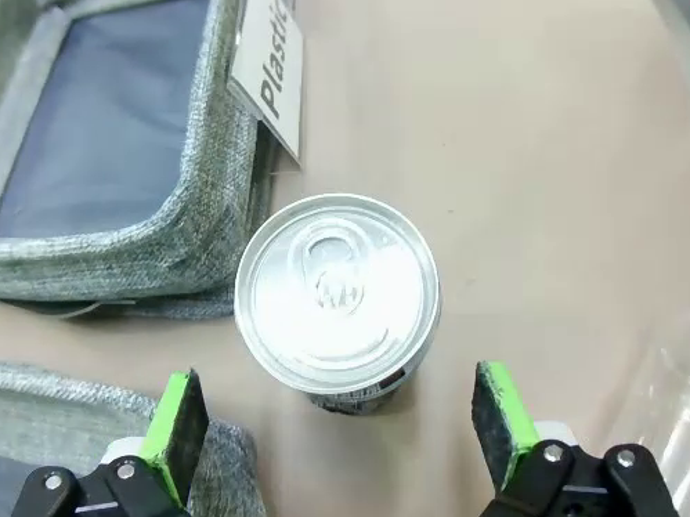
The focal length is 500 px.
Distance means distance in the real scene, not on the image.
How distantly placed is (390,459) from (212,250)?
130 mm

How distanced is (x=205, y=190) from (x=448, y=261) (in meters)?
0.137

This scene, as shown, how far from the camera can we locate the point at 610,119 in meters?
0.300

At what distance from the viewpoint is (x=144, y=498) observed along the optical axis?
3.45 inches

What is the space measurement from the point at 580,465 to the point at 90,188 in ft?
0.990

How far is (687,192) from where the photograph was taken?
27.6cm

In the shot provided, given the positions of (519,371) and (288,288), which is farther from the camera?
(519,371)

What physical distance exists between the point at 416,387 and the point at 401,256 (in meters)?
0.130

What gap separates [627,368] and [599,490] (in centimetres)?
17.6

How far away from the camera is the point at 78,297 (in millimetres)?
219

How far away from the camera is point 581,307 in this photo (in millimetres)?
253

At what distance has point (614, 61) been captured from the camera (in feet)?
1.052

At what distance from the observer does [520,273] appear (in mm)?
262

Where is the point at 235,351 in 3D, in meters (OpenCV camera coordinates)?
(-0.057, 0.049, 0.255)

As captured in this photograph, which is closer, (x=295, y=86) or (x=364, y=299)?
(x=364, y=299)

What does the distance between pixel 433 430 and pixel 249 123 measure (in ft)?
0.577

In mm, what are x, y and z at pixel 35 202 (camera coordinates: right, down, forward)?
(-206, -37, 289)

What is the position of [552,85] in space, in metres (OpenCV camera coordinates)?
(0.144, -0.118, 0.313)

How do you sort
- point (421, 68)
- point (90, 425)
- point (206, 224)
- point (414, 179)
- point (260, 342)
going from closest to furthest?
point (260, 342) → point (206, 224) → point (90, 425) → point (414, 179) → point (421, 68)

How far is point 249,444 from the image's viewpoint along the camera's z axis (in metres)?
0.228

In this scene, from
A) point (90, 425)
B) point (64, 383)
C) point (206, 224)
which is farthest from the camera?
point (90, 425)

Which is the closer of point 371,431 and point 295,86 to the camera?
point 371,431

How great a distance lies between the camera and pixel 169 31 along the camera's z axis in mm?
340
